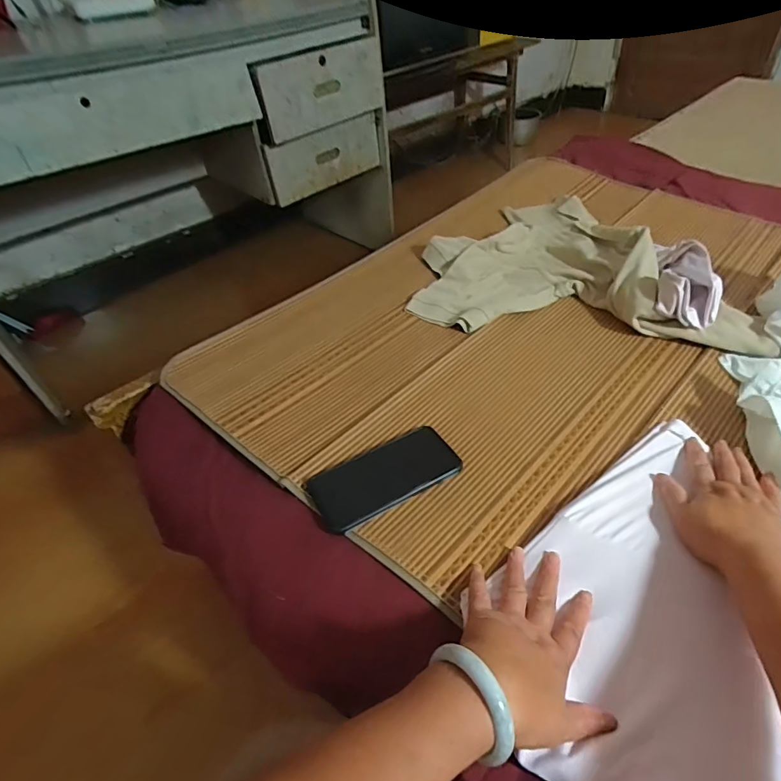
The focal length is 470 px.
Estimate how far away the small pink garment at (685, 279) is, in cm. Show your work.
Endpoints: (692, 240), (692, 329)
Physical span ≈ 12.7 cm
Span in pixels = 329 - 240 = 89 px
Depth = focal length × physical span / span in pixels = 470 × 12.7 / 89 = 67.1 cm
